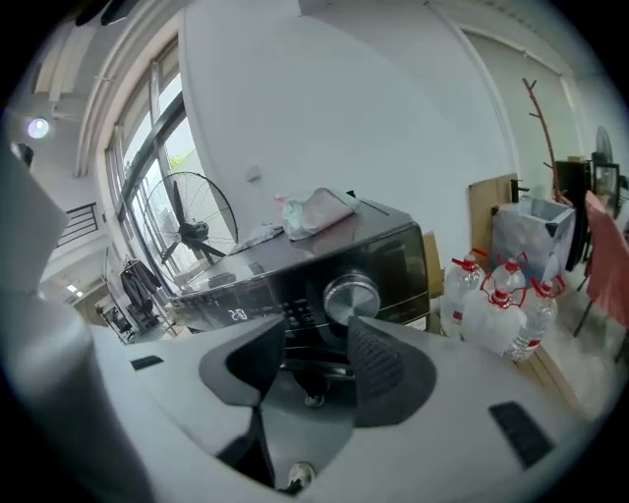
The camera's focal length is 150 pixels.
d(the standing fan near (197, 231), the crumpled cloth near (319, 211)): 106.0 cm.
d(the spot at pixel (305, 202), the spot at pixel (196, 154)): 207.8 cm.
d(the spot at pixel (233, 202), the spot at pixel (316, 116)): 90.3 cm.
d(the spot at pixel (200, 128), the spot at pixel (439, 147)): 195.2 cm.
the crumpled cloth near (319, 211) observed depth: 28.8 cm.
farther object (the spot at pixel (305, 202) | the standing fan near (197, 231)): The standing fan near (197, 231).
